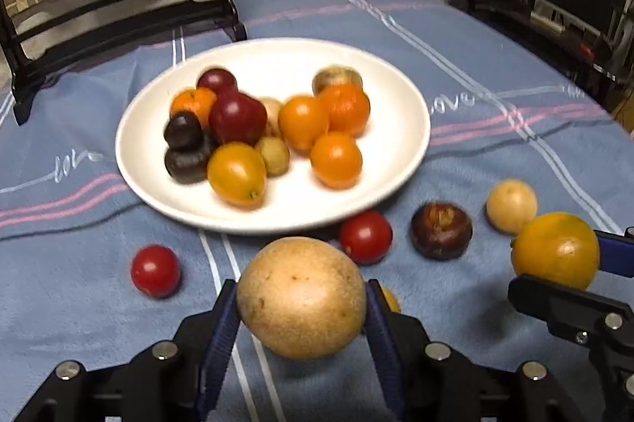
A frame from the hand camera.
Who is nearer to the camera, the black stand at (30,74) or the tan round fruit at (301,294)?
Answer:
The tan round fruit
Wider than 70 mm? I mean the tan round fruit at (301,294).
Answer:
Nope
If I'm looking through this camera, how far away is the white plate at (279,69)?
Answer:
~33.8 cm
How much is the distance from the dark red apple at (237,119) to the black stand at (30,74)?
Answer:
~41.8 cm
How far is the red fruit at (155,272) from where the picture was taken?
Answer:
~17.5 cm
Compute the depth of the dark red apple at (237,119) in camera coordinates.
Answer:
~21.7 cm
